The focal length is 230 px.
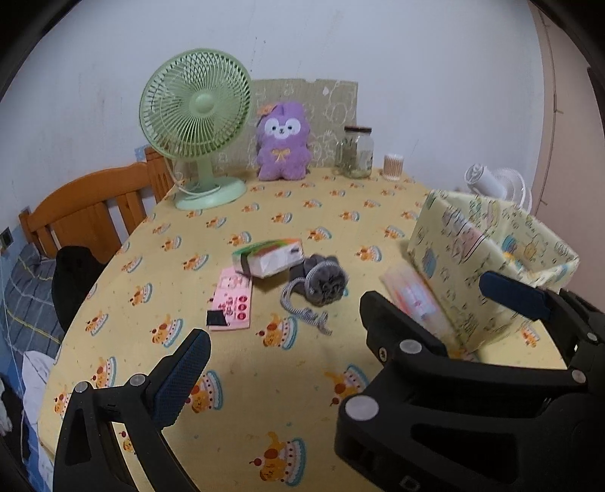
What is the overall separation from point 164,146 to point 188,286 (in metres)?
0.250

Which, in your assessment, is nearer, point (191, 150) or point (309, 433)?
point (309, 433)

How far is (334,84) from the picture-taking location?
0.505m

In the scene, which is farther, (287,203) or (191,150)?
(287,203)

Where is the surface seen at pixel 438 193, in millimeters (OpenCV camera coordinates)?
(146, -78, 218)

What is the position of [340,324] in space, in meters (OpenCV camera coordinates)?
(0.033, 0.056, 0.211)

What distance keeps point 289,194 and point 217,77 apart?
0.927ft

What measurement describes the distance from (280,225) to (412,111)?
606 mm

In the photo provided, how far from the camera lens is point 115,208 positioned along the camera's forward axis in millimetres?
581

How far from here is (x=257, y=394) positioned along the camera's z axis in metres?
0.155

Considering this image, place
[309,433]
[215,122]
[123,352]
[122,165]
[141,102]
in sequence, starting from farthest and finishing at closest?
1. [122,165]
2. [215,122]
3. [141,102]
4. [123,352]
5. [309,433]

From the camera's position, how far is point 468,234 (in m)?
0.165

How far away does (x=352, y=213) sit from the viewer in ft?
1.309

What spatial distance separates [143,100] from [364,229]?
1.386ft

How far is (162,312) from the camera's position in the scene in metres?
0.218

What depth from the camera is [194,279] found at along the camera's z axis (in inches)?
10.26

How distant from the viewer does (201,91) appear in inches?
10.79

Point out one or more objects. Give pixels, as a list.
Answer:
- grey mesh bath pouf [324, 279]
